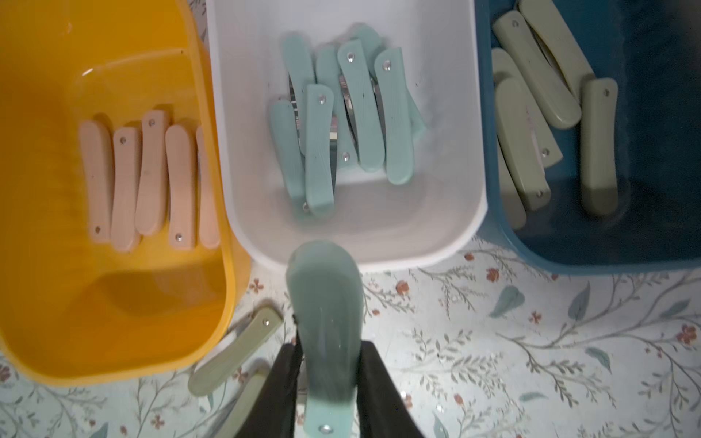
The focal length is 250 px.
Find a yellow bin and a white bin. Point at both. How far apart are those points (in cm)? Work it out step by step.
Yellow bin: at (106, 315), depth ≈ 22.0 cm
White bin: at (373, 222), depth ≈ 20.6 cm
Gap across the image ≈ 24.9 cm
Depth gap = 22.0 - 20.6 = 1.4 cm
Total distance = √(gap across the image² + depth gap²) = √(24.9² + 1.4²) = 24.9 cm
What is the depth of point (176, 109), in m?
0.219
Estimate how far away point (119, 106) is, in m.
0.221
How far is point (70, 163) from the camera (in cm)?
21.8
